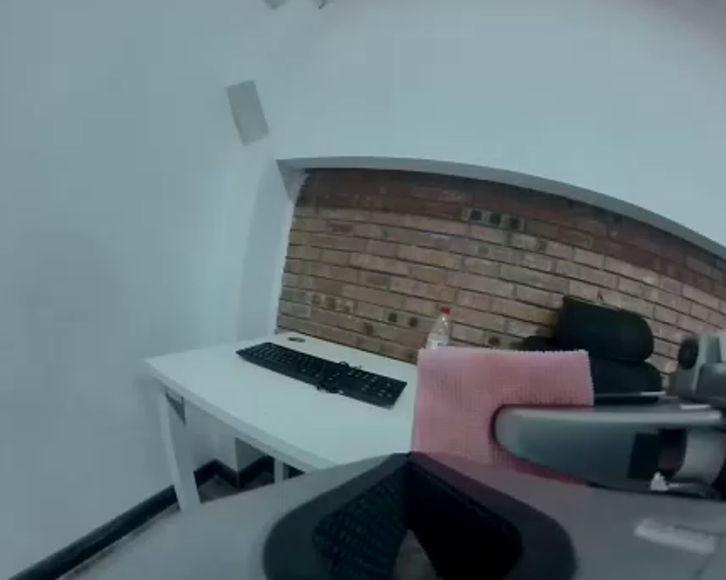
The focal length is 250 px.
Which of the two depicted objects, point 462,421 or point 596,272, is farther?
point 596,272

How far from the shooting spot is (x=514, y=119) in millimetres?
652

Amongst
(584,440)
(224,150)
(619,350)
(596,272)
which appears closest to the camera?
(584,440)

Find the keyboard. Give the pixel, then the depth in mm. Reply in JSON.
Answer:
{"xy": [324, 372], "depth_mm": 594}

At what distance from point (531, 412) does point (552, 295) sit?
2.760 feet

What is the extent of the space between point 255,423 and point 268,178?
2.918ft

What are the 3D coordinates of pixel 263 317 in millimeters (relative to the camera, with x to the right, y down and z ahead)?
(-419, 110, 1057)

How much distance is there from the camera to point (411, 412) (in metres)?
0.49

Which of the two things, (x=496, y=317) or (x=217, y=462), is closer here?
(x=496, y=317)

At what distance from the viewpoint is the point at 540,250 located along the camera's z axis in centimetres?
74.7

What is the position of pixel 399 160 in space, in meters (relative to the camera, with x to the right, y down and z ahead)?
(0.109, -0.428, 0.806)

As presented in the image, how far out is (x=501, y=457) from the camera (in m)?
0.10

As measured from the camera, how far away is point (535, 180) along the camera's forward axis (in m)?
0.66

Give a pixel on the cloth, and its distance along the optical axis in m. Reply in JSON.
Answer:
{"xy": [492, 389], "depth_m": 0.109}

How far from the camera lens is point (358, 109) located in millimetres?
845

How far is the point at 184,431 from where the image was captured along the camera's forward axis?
53.8 cm

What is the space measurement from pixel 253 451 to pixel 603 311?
60.54 inches

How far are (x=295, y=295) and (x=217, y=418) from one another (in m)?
0.70

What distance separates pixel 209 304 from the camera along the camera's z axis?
3.148ft
